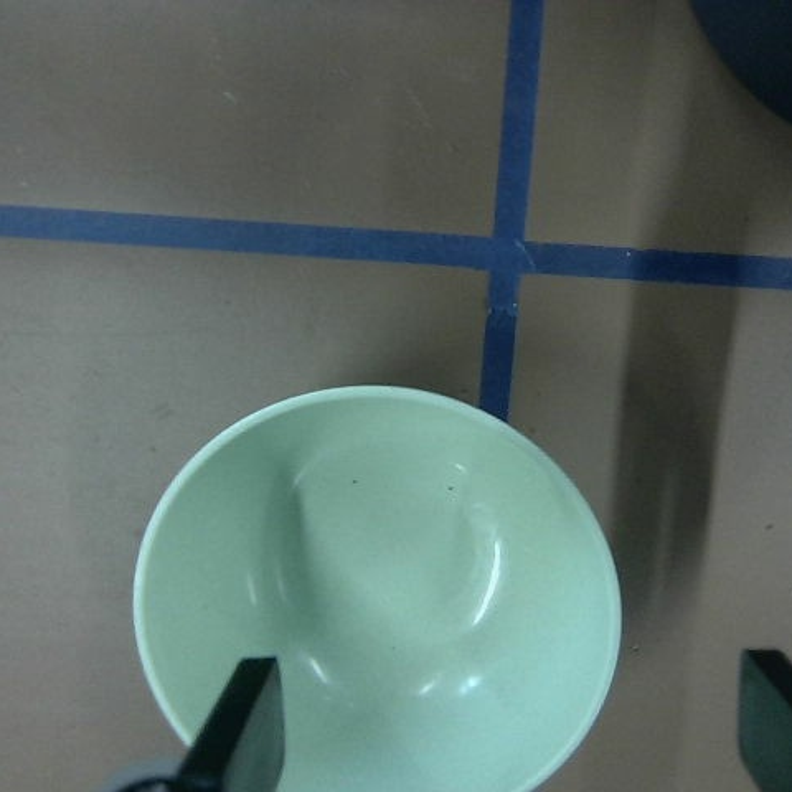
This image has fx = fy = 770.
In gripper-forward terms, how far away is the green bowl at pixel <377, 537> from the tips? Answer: 10.3 cm
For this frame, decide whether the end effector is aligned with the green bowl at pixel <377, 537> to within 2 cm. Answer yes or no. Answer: no
